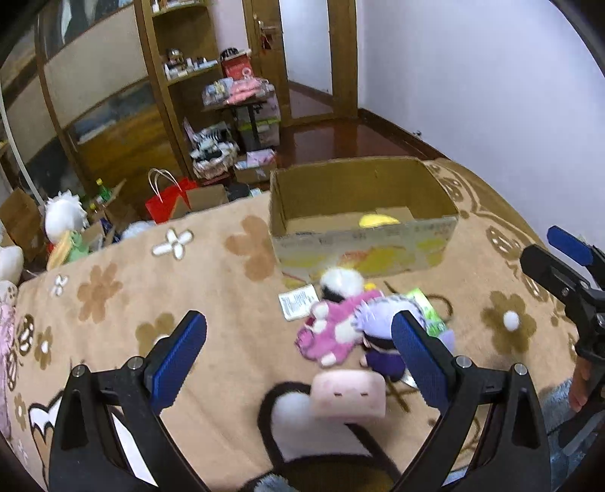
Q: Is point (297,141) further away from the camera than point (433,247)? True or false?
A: True
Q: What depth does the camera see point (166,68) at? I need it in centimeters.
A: It's 77.4 centimeters away.
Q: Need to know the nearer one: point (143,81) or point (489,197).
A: Point (489,197).
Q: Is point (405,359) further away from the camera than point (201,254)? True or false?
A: False
